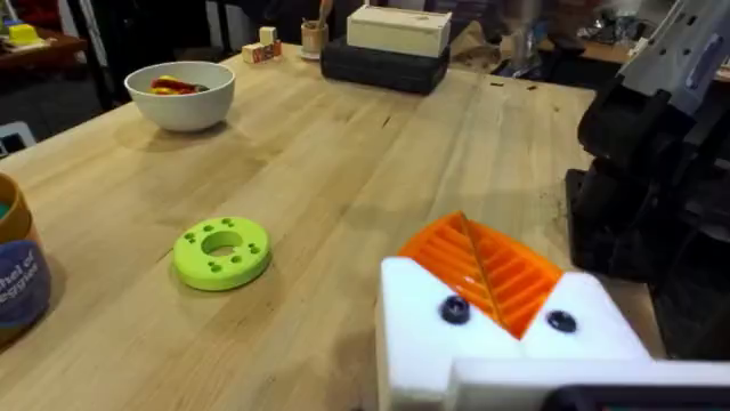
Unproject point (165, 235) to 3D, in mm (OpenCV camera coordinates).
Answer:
(-204, 27, 432)

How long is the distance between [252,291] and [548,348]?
30.8 cm

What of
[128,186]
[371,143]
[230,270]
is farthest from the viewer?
[371,143]

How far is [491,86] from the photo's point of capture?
2.803ft

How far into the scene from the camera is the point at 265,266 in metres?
0.40

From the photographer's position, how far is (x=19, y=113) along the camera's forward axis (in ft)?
8.91

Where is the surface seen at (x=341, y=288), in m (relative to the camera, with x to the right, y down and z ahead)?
(-0.019, 0.072, 0.383)

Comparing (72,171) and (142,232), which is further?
(72,171)

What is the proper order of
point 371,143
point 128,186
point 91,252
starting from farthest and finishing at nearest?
point 371,143
point 128,186
point 91,252

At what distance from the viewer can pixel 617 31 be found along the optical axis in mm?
2074

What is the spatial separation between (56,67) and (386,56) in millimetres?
3751

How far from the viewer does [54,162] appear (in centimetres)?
53.9

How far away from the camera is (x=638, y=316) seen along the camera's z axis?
37.4 cm

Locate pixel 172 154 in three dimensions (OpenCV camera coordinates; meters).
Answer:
(-0.259, -0.075, 0.569)

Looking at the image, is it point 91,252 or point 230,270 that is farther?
point 91,252

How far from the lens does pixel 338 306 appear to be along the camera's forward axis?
36.5 centimetres

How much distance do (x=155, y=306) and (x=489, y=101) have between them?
2.185 feet

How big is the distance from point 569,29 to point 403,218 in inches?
78.81

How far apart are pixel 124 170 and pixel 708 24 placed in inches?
24.77

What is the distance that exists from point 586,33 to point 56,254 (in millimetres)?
2367

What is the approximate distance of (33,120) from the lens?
263.1 cm

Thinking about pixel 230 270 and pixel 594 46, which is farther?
pixel 594 46

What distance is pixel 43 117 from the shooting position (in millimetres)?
2683
